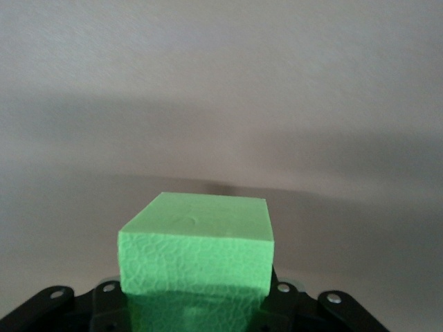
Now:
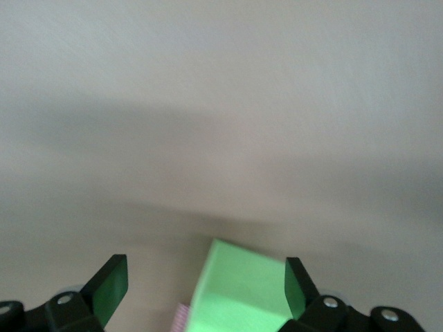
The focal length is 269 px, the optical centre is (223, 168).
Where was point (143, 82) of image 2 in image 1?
[170, 117]
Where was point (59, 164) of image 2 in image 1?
[94, 198]
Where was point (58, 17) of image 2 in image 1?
[84, 62]
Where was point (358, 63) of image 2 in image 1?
[376, 85]
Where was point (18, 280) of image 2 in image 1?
hidden
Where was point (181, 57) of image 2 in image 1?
[205, 91]
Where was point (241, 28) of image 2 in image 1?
[261, 59]
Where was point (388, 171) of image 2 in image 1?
[408, 182]
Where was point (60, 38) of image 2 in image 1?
[87, 81]
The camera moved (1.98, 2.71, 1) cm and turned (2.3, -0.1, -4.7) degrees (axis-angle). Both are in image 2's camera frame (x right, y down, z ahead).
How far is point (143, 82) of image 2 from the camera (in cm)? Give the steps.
Match in image 1: (170, 117)
Lens distortion: small
Corrected for the turn = (170, 117) rotated by (-2.3, 0.1, 4.7) degrees = (175, 124)
Parallax in y = 124 − 82 = 42 px
Pixels from centre = 124 − 168 = -44 px
Depth = (focal length × move down − pixels from centre × move ahead) ÷ parallax = (269 × 2.71 − (-44) × 1) ÷ 42 = (728.99 − (-44)) ÷ 42 = 772.99 ÷ 42 = 18.4 cm
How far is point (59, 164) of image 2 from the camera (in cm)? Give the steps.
Match in image 1: (94, 198)
Lens distortion: small
Corrected for the turn = (94, 198) rotated by (-2.3, 0.1, 4.7) degrees = (92, 198)
Parallax in y = 198 − 164 = 34 px
Pixels from centre = 198 − 168 = 30 px
Depth = (focal length × move down − pixels from centre × move ahead) ÷ parallax = (269 × 2.71 − 30 × 1) ÷ 34 = (728.99 − 30) ÷ 34 = 698.99 ÷ 34 = 20.6 cm
